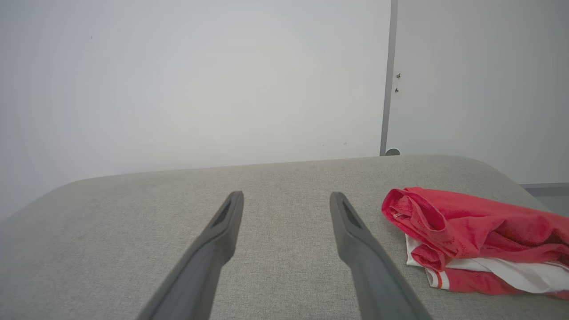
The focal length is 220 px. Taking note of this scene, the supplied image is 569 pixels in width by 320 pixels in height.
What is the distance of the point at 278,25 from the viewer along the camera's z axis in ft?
1.721

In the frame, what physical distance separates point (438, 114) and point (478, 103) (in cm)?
10.7

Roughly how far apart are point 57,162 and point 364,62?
3.454 ft

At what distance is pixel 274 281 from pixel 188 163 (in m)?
0.574

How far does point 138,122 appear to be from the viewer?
2.151 ft

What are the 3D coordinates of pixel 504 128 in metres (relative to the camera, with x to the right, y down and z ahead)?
(0.632, -0.091, 0.599)

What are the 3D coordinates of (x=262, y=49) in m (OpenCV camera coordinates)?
(-0.055, -0.282, 0.553)

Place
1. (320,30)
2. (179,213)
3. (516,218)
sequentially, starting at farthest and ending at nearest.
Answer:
(320,30)
(179,213)
(516,218)

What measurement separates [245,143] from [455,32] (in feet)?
2.028

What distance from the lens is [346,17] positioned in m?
0.507

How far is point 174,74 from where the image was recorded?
0.589 m

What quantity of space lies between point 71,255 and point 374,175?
516 millimetres

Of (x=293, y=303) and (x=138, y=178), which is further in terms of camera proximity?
(x=138, y=178)

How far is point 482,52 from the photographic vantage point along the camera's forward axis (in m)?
0.525

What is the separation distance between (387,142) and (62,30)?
3.129 feet

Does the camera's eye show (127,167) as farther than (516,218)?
Yes

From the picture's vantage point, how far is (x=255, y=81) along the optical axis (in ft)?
1.941

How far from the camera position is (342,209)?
0.303 feet

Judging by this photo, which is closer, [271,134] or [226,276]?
[226,276]

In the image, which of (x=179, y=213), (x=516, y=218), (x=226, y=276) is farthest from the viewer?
(x=179, y=213)

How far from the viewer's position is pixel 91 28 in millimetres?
538

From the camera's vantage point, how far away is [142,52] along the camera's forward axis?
564 millimetres

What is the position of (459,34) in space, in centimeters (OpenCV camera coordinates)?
(43.0, -30.7, 51.3)
